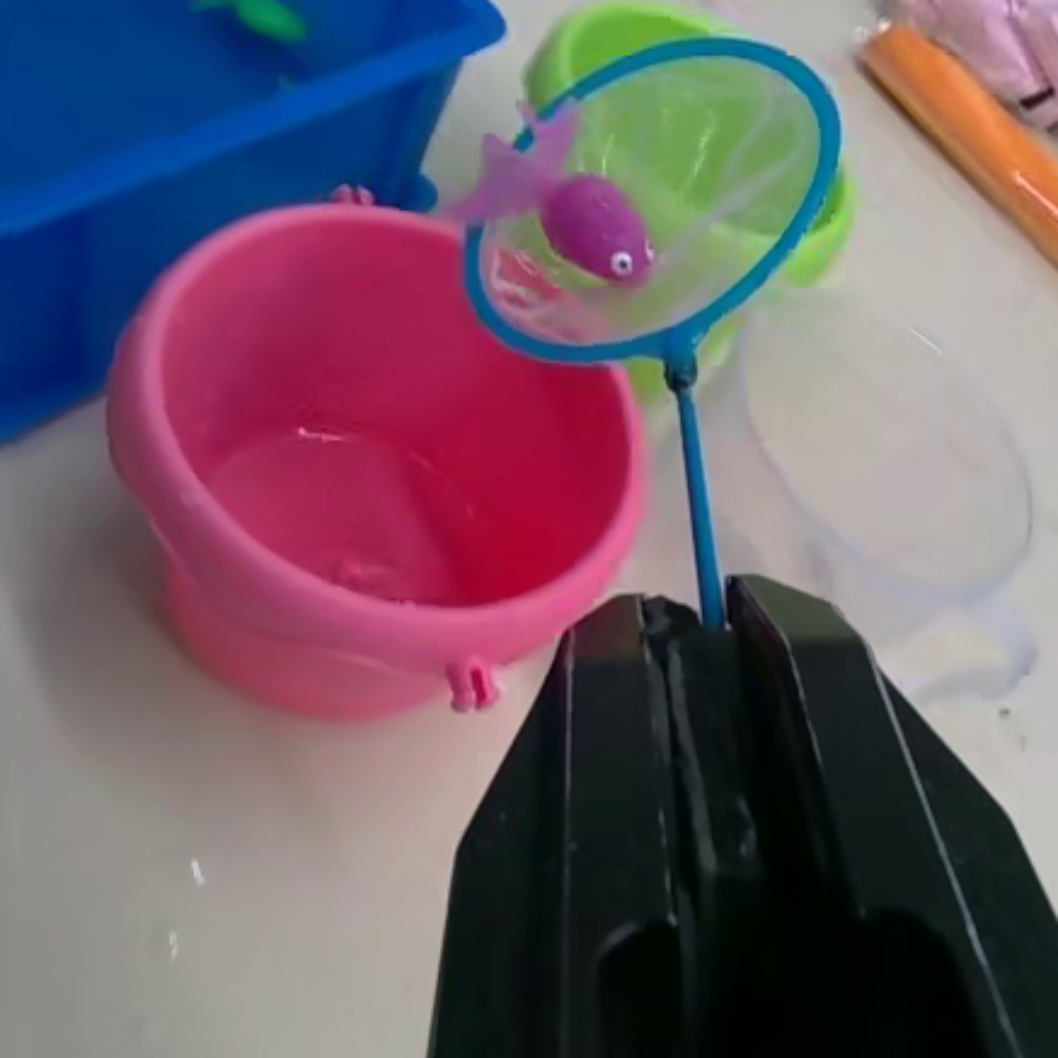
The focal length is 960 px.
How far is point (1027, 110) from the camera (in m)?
0.629
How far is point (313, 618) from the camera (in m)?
0.175
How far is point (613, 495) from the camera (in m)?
0.210
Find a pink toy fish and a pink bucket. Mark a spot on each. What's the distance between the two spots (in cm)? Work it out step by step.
Pink toy fish: at (591, 221), depth ≈ 18.5 cm
Pink bucket: at (393, 499), depth ≈ 26.4 cm
Difference across the image ≈ 7.7 cm
Depth difference = 26.4 − 18.5 = 7.9 cm
Distance = √(difference across the image² + depth difference²) = √(7.7² + 7.9²) = 11.0 cm
